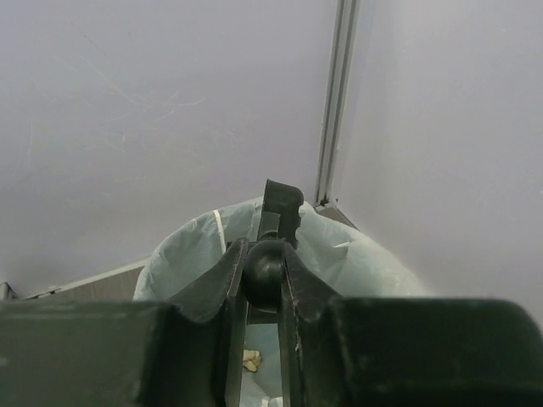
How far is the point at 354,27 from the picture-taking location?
2.000 ft

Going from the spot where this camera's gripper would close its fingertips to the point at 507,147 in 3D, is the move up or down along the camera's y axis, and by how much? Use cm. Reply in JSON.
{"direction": "up", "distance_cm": 9.6}

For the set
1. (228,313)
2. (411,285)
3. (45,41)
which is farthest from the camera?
(45,41)

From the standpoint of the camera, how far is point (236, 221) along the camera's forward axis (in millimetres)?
408

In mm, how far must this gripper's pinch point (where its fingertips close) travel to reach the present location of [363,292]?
202

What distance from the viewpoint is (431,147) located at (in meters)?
0.536

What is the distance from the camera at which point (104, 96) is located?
52.7cm

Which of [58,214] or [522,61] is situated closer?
[522,61]

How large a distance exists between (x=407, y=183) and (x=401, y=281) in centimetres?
36.0

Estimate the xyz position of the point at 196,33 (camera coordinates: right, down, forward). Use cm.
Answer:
(-11.3, -27.9, 53.0)

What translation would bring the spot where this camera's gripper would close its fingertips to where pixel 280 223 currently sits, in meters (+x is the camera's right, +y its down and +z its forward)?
(0.011, -0.007, 0.066)

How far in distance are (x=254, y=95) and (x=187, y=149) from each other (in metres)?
0.165

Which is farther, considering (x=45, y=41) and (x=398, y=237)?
(x=398, y=237)

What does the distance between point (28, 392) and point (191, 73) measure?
59.8 centimetres

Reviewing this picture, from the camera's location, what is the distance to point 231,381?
75mm

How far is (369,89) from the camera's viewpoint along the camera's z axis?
62.3 cm

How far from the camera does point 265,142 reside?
0.714 meters

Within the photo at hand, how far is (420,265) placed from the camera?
25.01 inches

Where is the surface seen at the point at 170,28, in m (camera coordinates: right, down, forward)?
(-0.150, -0.277, 0.510)

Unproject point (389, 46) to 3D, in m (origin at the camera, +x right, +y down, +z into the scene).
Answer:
(0.204, -0.270, 0.553)

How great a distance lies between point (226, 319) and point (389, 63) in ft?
1.978

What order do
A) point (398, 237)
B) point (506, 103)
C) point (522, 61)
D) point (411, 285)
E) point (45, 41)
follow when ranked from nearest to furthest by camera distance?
point (411, 285), point (522, 61), point (506, 103), point (45, 41), point (398, 237)

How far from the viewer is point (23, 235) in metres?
0.596

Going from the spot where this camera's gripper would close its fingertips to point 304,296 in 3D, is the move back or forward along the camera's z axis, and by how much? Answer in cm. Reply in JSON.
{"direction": "back", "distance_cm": 6.6}

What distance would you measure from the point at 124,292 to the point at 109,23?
1.493ft

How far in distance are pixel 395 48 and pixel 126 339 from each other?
0.621 metres

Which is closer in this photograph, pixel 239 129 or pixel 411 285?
pixel 411 285
